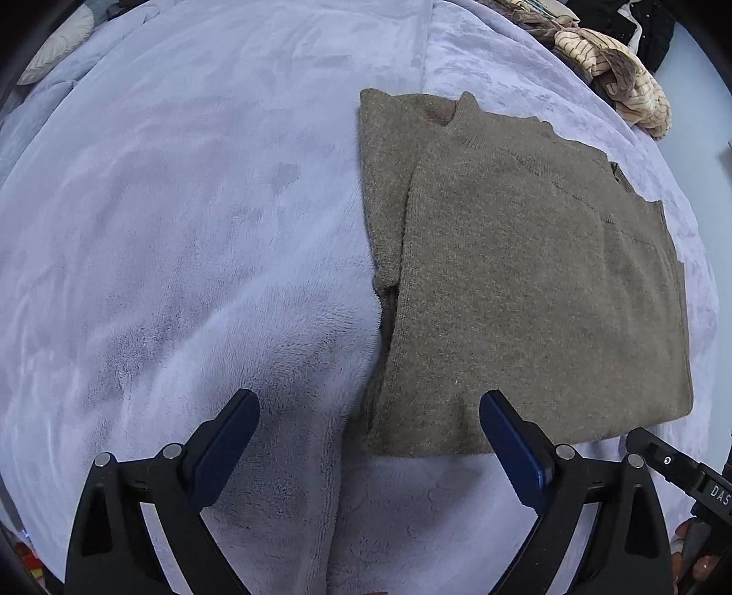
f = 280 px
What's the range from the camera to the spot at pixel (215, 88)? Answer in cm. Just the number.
16.1
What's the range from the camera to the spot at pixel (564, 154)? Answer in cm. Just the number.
19.5
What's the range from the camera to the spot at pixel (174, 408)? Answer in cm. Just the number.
11.7
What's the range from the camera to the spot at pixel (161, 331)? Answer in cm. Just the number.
13.0
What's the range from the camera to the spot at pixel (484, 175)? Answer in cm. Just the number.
16.8
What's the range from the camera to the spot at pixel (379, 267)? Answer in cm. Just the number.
14.5
